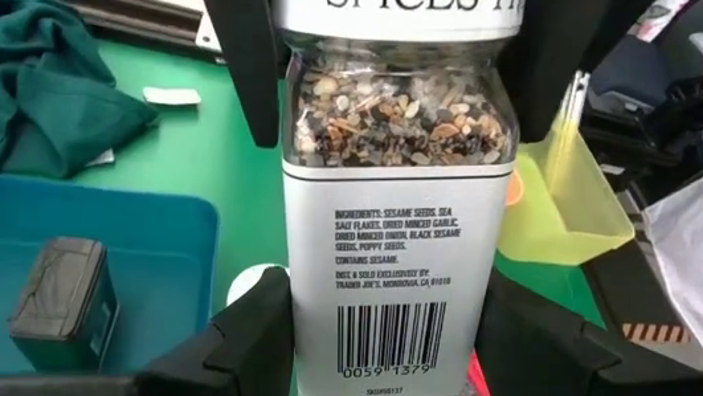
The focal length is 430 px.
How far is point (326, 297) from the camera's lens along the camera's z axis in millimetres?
83

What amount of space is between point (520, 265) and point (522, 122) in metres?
0.400

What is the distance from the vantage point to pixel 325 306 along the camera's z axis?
8.4 cm

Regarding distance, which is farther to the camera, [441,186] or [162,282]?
[162,282]

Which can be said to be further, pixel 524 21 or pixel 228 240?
pixel 228 240

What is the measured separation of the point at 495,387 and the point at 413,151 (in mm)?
52

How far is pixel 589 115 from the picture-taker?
59.6 centimetres

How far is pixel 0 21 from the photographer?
35.6cm

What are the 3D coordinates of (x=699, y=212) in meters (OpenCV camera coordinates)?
(1.220, 0.052, 1.514)

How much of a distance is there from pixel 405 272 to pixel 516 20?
46 millimetres

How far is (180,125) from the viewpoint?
16.54 inches

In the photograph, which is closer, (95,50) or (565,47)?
(565,47)

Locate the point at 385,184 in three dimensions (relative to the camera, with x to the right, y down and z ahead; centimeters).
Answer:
(0.6, -0.2, 7.3)

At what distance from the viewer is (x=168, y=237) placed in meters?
0.320

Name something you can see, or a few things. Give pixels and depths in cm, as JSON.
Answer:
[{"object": "green cloth", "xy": [21, 78], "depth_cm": 34.9}, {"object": "white-labelled spice jar", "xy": [393, 239], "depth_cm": 7.7}, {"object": "dark tin", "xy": [64, 305], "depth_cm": 20.9}]

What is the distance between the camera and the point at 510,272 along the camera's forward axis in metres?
0.440

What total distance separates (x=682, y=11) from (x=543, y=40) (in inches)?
84.87

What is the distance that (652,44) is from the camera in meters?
1.760
